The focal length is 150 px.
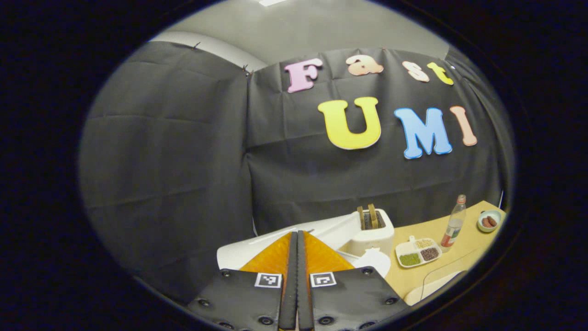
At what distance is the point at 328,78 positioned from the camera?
2.570 feet

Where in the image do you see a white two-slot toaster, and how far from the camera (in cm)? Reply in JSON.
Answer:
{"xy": [372, 233], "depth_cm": 33.5}

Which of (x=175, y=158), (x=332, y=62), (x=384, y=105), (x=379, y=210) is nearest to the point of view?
(x=379, y=210)

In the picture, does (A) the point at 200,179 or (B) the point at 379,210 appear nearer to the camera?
(B) the point at 379,210

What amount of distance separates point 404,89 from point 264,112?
95.4 centimetres

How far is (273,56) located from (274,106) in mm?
2126

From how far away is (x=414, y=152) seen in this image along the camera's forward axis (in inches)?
23.11

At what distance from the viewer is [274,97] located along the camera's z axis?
0.938 metres

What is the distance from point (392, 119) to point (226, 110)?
3.408 feet

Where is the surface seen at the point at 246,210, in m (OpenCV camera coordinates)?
(-0.316, 0.322, 0.887)

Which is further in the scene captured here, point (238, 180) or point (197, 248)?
point (238, 180)

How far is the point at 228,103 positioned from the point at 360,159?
95.0 cm

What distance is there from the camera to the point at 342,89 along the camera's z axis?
745 millimetres

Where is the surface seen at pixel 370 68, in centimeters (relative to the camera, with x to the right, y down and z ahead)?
(48.8, -73.0, 64.7)

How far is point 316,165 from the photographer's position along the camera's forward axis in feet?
2.621

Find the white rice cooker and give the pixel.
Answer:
[248,250]

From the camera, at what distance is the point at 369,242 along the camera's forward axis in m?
0.320

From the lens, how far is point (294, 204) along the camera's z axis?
2.756 feet

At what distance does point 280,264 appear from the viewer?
82 millimetres
